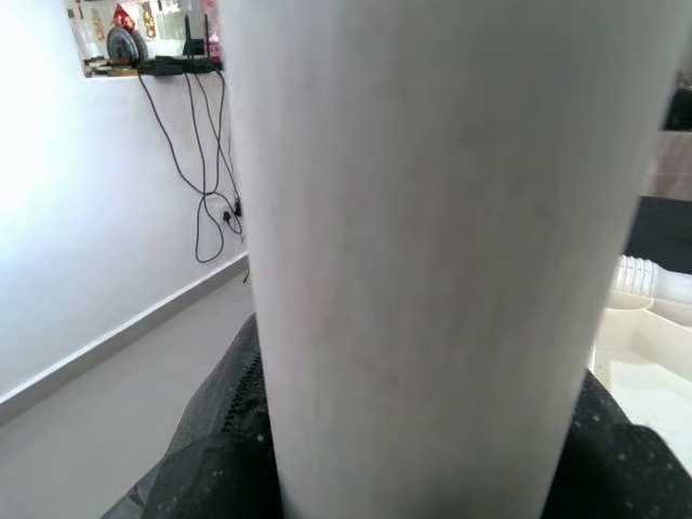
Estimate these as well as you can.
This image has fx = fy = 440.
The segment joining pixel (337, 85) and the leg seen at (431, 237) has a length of 0.018 m.
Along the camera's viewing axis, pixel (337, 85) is 0.043 m out.
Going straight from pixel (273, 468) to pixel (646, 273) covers 0.304 m.
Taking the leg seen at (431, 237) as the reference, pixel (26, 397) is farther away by 0.971 m.
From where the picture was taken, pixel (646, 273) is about 0.285 m away.
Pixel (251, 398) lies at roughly 0.065 m from the camera.
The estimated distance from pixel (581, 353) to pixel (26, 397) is 1.284 m.
